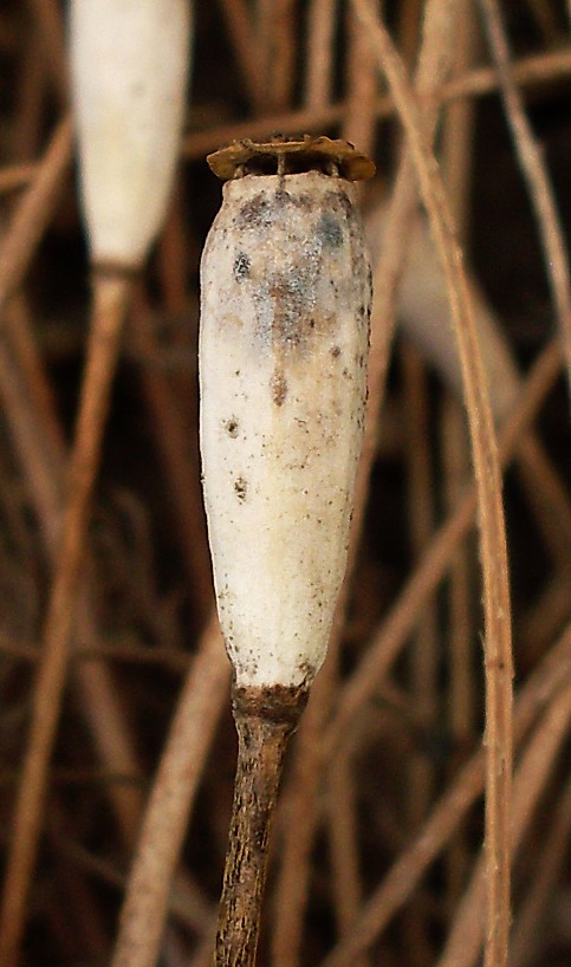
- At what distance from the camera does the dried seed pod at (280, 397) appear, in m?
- Looks like 0.066 meters.
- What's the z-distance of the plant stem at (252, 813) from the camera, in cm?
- Estimated at 6.8 centimeters.
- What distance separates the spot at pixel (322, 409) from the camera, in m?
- Roughly 0.066 meters from the viewpoint.
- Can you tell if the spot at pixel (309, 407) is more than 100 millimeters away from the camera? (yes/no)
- no
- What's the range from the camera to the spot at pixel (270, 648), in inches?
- 2.6 inches.
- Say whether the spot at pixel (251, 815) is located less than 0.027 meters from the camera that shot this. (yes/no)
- no
